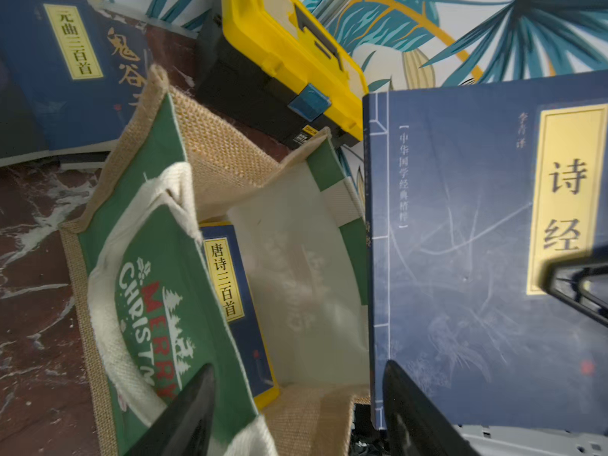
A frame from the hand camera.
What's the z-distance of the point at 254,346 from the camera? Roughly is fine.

around 29 cm

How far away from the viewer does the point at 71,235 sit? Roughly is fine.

around 26 cm

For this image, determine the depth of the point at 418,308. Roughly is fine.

around 15 cm

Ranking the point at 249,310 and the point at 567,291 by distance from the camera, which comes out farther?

the point at 249,310

